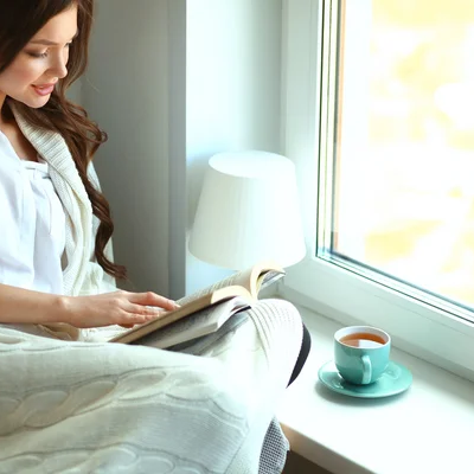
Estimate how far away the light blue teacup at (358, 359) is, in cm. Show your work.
Edges: (362, 325), (362, 385)
Actual size: about 9.6 cm
Size in pixels = 385 - 325 = 60 px
Focal length: about 1710 px
Depth = focal length * actual size / size in pixels = 1710 * 9.6 / 60 = 273.6 cm
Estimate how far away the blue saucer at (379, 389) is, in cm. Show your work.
Edges: (318, 379), (412, 379)
Actual size: about 15.4 cm
Size in pixels = 412 - 318 = 94 px
Depth = focal length * actual size / size in pixels = 1710 * 15.4 / 94 = 280.1 cm
